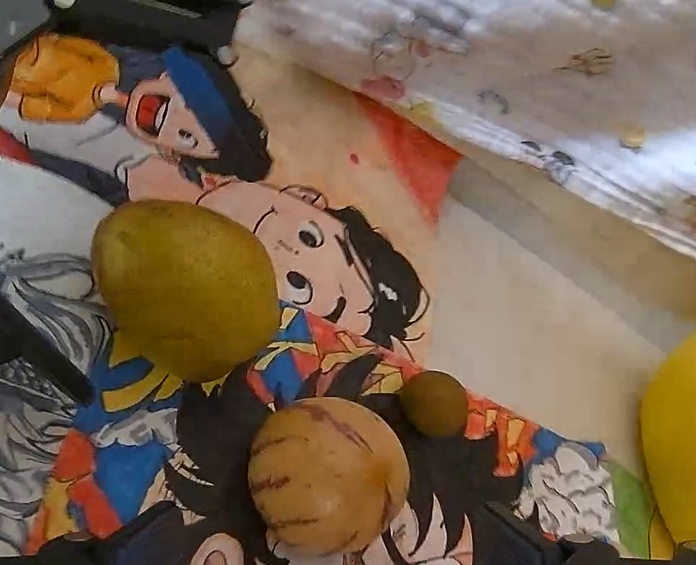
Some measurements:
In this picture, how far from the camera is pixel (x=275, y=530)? The depth at pixel (x=275, y=530) is 6.1 inches.
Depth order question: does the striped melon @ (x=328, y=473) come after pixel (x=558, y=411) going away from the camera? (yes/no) no
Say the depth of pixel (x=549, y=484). The distance between the lens and pixel (x=549, y=484) is 9.9 inches.
